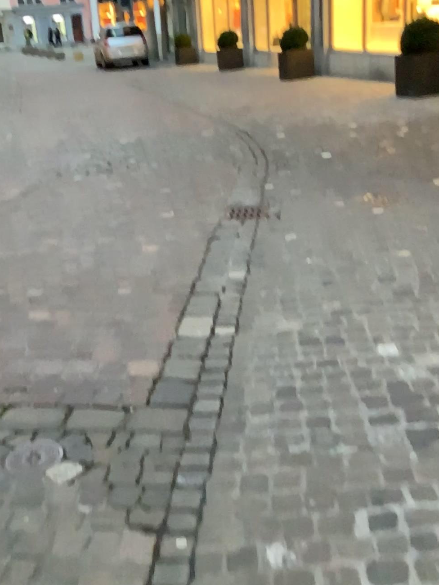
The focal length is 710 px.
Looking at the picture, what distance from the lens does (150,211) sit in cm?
490

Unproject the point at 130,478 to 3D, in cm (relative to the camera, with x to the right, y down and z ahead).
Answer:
(-27, 55, 213)

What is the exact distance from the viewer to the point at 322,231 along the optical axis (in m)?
4.22

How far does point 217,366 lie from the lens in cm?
275

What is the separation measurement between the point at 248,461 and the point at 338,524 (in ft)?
1.32

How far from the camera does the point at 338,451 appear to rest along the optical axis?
2.15 metres

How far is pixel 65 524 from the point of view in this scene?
6.35ft

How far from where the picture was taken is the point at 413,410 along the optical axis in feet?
7.59

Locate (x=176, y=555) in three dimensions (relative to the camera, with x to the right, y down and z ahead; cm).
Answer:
(-11, 66, 181)

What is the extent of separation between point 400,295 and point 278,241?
105 centimetres

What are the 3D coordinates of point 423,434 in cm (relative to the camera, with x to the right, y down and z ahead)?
(62, 43, 217)

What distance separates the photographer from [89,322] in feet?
10.5

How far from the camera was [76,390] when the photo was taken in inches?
104

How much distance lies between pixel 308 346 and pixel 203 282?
943 mm

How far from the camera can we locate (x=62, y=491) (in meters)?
2.07
